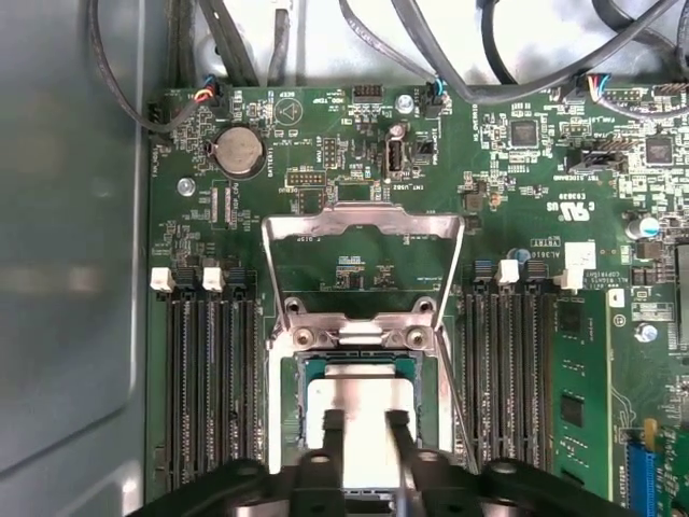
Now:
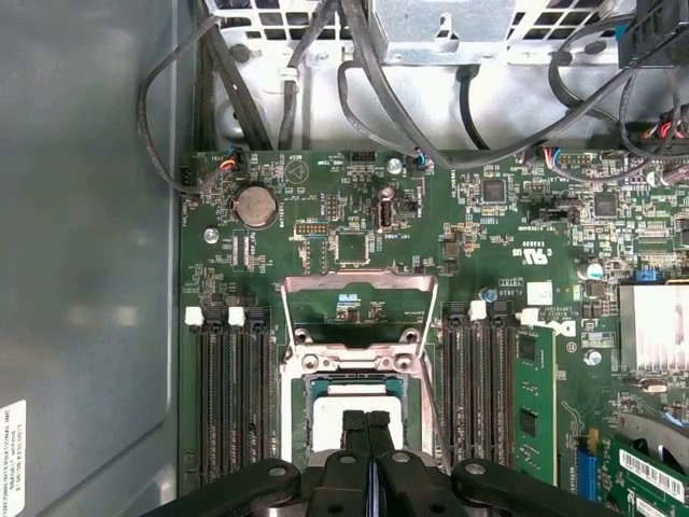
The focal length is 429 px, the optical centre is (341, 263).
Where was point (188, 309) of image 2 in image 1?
[155, 271]
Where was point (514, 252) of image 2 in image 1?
[548, 206]
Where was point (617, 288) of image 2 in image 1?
[674, 249]
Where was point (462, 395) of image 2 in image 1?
[487, 378]
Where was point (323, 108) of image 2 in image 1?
[320, 43]
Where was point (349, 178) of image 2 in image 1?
[350, 118]
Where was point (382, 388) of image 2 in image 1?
[391, 368]
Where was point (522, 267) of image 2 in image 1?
[559, 224]
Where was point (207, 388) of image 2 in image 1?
[179, 368]
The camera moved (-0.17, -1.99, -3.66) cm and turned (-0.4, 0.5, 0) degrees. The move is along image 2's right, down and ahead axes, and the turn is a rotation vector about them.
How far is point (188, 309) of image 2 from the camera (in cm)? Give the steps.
In image 1: (155, 271)
Lens distortion: small
With the camera's turn undone = (155, 271) rotated by (0.4, -0.5, 0) degrees = (151, 268)
Disparity in y = 268 − 309 = -41 px
Pixels from centre = 268 − 263 = 5 px
Depth = (focal length × move down − pixels from centre × move ahead) / disparity = (429 × (-1.99) − 5 × (-3.66)) / (-41) = (-853.71 − (-18.3)) / (-41) = -835.41 / (-41) = 20.4 cm
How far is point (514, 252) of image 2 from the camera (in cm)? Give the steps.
In image 1: (548, 206)
Lens distortion: small
With the camera's turn undone = (548, 206) rotated by (0.4, -0.5, 0) degrees = (544, 203)
Disparity in y = 203 − 252 = -49 px
Pixels from centre = 203 − 263 = -60 px
Depth = (focal length × move down − pixels from centre × move ahead) / disparity = (429 × (-1.99) − (-60) × (-3.66)) / (-49) = (-853.71 − 219.6) / (-49) = -1073.31 / (-49) = 21.9 cm
